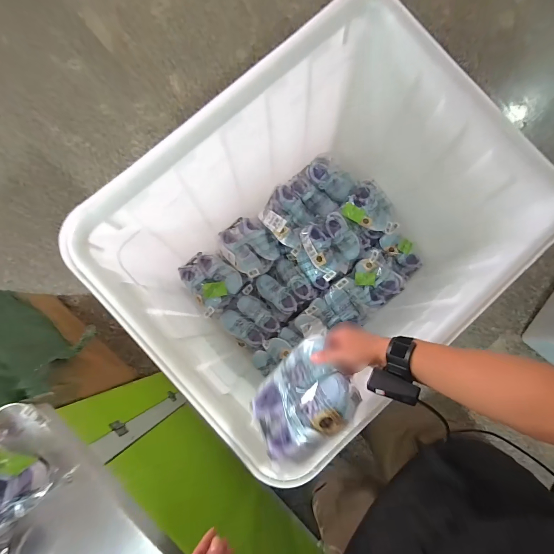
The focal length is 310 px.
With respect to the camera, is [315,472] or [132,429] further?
[132,429]

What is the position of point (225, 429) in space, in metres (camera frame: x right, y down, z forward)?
(-0.105, 0.317, 0.612)

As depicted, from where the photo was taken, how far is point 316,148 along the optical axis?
45.44 inches

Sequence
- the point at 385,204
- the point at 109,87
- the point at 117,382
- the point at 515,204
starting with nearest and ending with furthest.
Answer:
1. the point at 515,204
2. the point at 117,382
3. the point at 385,204
4. the point at 109,87

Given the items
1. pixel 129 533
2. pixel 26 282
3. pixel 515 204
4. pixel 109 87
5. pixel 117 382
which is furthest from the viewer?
pixel 109 87

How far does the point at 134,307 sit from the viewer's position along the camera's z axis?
0.681 m

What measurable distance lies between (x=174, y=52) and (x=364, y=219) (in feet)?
3.826

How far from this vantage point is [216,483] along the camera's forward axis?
2.790ft

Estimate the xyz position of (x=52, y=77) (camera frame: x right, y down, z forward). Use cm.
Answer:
(-97.2, -85.7, 151.6)

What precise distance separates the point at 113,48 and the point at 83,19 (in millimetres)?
193

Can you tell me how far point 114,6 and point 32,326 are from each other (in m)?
1.474

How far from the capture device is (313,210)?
121.7 cm

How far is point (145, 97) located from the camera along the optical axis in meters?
1.491

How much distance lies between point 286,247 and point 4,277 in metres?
1.185

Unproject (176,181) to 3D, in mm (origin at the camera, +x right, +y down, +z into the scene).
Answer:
(-237, -222, 784)

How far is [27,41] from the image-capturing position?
1.541 metres

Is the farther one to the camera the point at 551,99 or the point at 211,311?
the point at 551,99

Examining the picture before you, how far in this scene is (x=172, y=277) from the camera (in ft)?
3.645

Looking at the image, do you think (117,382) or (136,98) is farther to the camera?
(136,98)

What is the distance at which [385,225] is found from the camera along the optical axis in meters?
1.151

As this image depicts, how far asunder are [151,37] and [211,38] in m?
0.270

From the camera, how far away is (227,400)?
67.8 cm

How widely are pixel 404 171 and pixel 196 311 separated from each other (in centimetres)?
88.7
